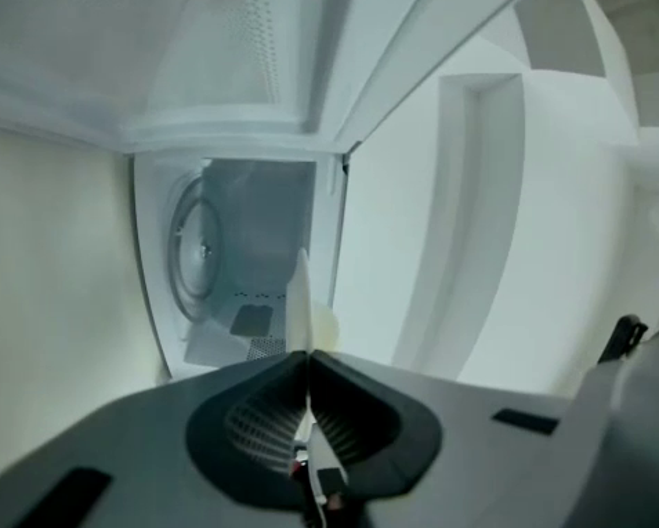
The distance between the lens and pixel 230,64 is 7 cm.
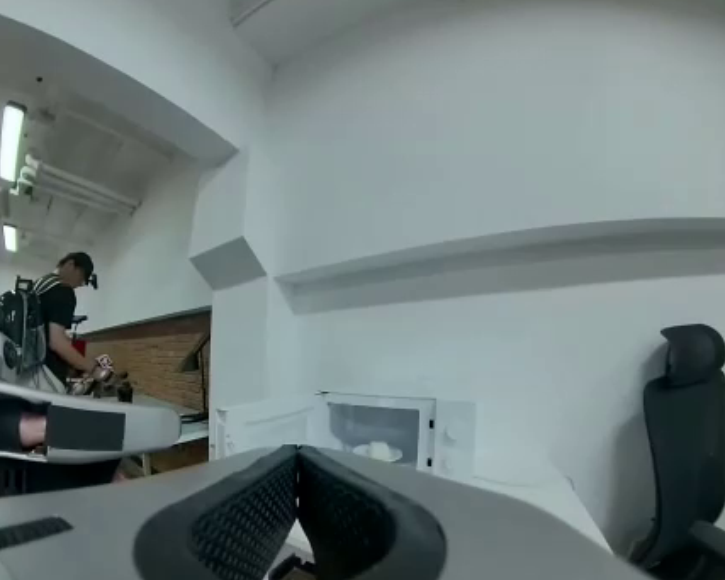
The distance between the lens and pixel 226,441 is 41 cm.
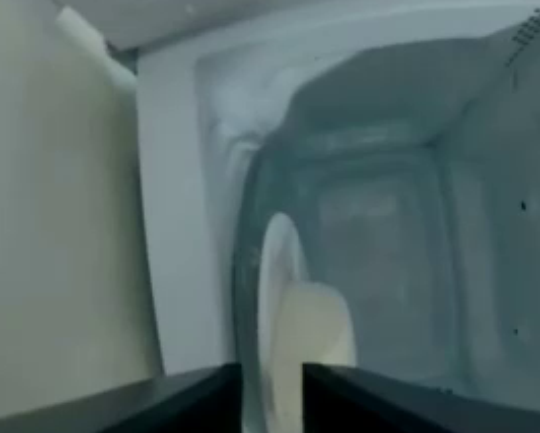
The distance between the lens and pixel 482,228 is 24 cm.
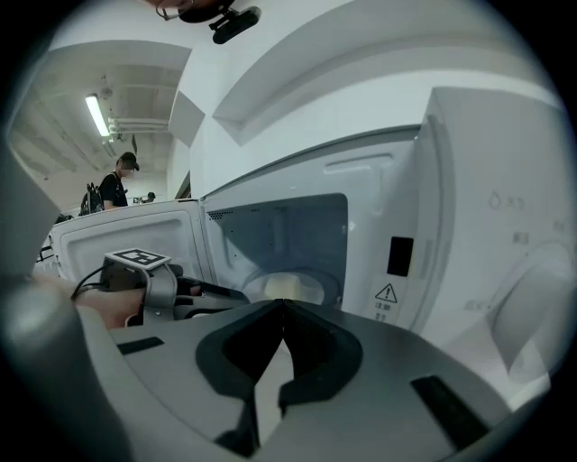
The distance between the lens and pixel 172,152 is 179 cm.
